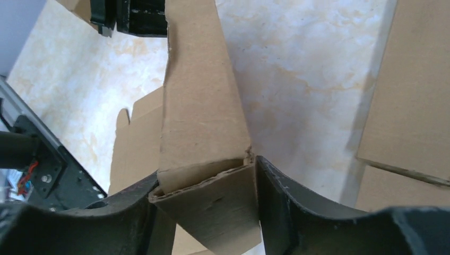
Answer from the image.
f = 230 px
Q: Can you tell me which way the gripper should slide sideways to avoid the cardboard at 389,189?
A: left
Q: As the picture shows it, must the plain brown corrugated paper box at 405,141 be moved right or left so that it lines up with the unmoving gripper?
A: left
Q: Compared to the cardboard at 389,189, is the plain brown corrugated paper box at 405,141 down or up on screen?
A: up
